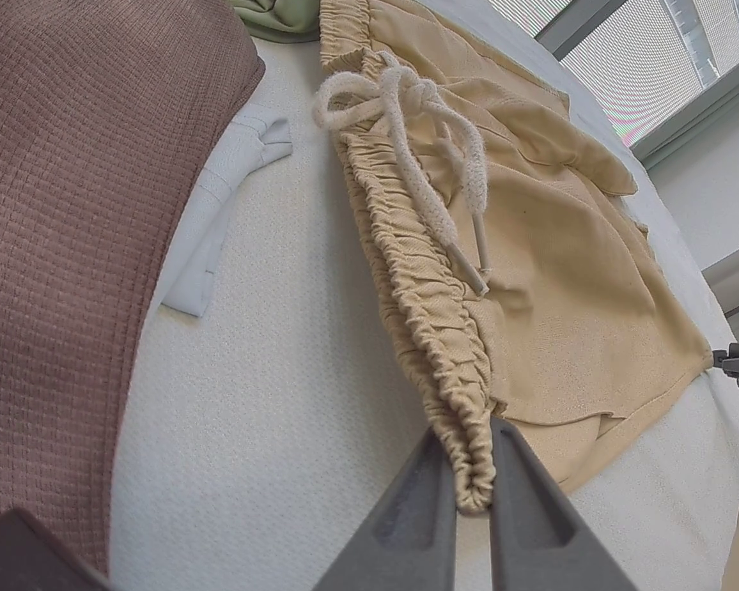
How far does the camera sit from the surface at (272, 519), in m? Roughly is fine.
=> ~0.08m
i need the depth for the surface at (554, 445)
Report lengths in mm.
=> ~130mm
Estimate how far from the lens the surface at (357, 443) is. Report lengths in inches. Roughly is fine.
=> ~4in
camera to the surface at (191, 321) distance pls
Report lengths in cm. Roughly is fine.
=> ~9cm
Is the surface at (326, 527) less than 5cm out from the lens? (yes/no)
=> no
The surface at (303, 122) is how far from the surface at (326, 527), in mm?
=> ~156mm
